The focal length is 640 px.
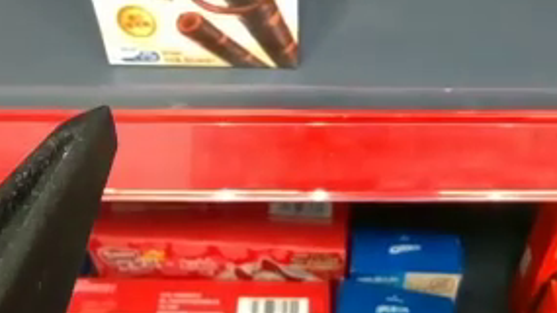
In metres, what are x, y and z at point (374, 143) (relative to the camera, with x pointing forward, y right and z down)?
(0.261, 0.040, -0.005)

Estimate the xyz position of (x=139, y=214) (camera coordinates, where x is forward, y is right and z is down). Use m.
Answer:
(0.484, -0.103, 0.044)

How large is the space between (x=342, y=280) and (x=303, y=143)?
271 millimetres

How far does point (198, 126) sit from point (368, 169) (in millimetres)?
72

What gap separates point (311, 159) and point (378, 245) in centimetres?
27.0

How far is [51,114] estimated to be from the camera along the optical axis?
0.868ft

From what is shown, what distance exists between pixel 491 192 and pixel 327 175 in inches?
2.80

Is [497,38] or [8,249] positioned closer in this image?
[8,249]

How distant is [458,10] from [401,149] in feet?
0.30

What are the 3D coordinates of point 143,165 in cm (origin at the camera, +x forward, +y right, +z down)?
(27.0, -5.6, 0.4)

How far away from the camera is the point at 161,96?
26.7 centimetres

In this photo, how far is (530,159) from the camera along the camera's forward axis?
0.854 feet

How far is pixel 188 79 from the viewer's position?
0.27 metres

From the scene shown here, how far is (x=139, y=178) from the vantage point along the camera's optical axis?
0.27 meters

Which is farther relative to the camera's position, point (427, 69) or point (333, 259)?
point (333, 259)

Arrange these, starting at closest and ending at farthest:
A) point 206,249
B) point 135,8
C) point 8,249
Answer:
point 8,249 → point 135,8 → point 206,249

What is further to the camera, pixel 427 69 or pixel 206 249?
pixel 206 249

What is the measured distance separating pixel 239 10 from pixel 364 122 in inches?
2.63

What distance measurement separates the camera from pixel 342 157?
26.4 cm

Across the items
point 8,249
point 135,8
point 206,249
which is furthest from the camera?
point 206,249

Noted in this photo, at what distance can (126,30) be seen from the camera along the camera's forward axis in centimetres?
26.6

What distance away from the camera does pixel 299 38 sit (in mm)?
291

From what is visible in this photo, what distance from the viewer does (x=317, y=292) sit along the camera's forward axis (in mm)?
490
